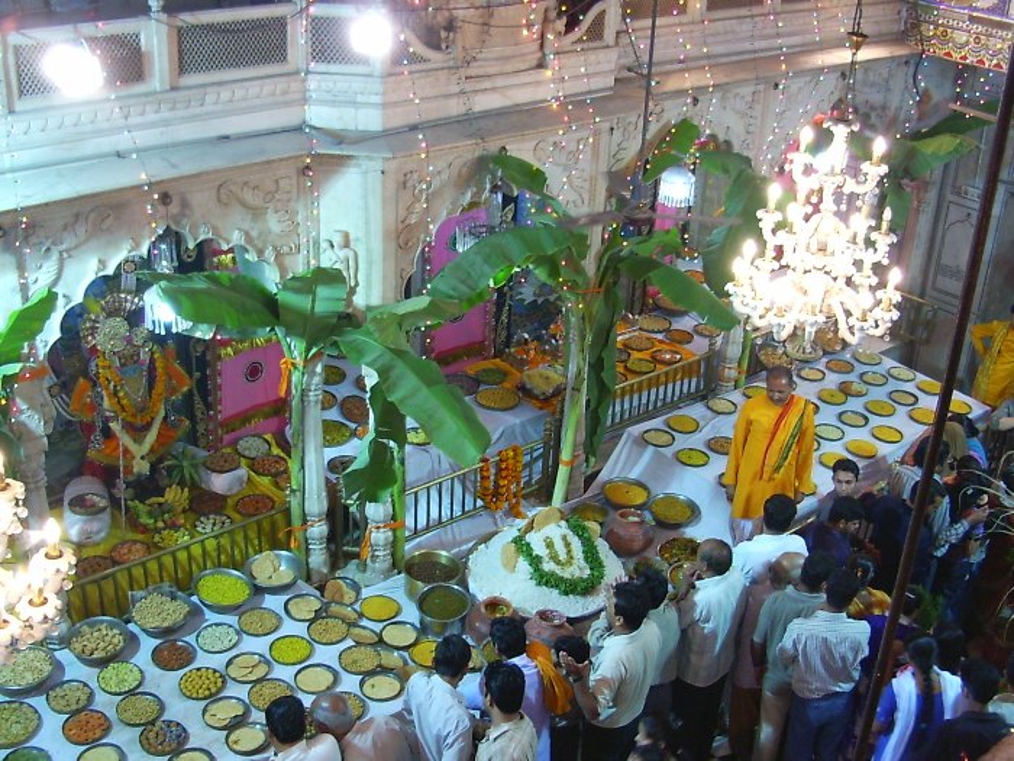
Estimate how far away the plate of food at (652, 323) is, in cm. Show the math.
Endpoints: (637, 323), (671, 322)
Physical span ≈ 32.3 cm
Span in the image = √((671 − 637)² + (323 − 322)²) = 34 px
Focal length ≈ 1180 px
Distance = focal length × physical span / span in the image = 1180 × 32.3 / 34 = 1121.0 cm
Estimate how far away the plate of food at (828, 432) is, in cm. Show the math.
Endpoints: (815, 432), (844, 432)
Physical span ≈ 23.4 cm
Span in the image = 844 − 815 = 29 px
Distance = focal length × physical span / span in the image = 1180 × 23.4 / 29 = 952.1 cm
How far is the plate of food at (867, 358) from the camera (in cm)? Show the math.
Endpoints: (852, 355), (882, 361)
Physical span ≈ 27.9 cm
Span in the image = √((882 − 852)² + (361 − 355)²) = 31 px
Distance = focal length × physical span / span in the image = 1180 × 27.9 / 31 = 1062.0 cm
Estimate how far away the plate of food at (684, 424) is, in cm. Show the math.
Endpoints: (665, 424), (700, 424)
Physical span ≈ 27.8 cm
Span in the image = 700 − 665 = 35 px
Distance = focal length × physical span / span in the image = 1180 × 27.8 / 35 = 937.3 cm
